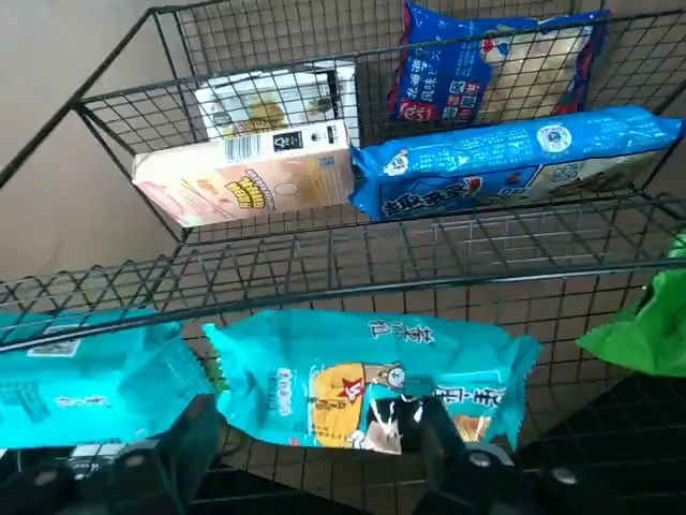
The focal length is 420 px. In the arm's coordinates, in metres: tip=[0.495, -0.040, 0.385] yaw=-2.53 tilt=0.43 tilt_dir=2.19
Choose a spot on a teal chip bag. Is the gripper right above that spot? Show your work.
Teal chip bag: pixel (317, 378)
Spot straight below the gripper: (321, 404)
Gap right in the picture: about 0.000 m
Gap up in the picture: about 0.019 m
Picture right, in the arm's axes = (cos(yaw), sin(yaw)) = (cos(-2.53), sin(-2.53)) = (-0.819, -0.574)
Picture up, in the arm's axes = (-sin(yaw), cos(yaw)) = (0.574, -0.819)
Move = gap right * picture right + gap up * picture up = 0.000 * (-0.819, -0.574) + 0.019 * (0.574, -0.819) = (0.011, -0.016) m
New position = tip + move = (0.495, -0.040) + (0.011, -0.016) = (0.506, -0.056) m
Length of the move = sqrt(0.011^2 + (-0.016)^2) = 0.019 m
Lined up (within 0.02 m)? 0.019 < 0.02, so yes
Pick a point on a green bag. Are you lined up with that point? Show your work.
Green bag: pixel (644, 340)
Spot straight below the gripper: (321, 404)
Gap right in the picture: about 0.113 m
Gap up in the picture: about 0.028 m
Picture right, in the arm's axes = (cos(yaw), sin(yaw)) = (cos(-2.53), sin(-2.53)) = (-0.819, -0.574)
Picture up, in the arm's axes = (-sin(yaw), cos(yaw)) = (0.574, -0.819)
Move = gap right * picture right + gap up * picture up = 0.113 * (-0.819, -0.574) + 0.028 * (0.574, -0.819) = (-0.076, -0.088) m
New position = tip + move = (0.495, -0.040) + (-0.076, -0.088) = (0.419, -0.128) m
Length of the move = sqrt((-0.076)^2 + (-0.088)^2) = 0.116 m
Lined up (within 0.02 m)? 0.116 >= 0.02, so no
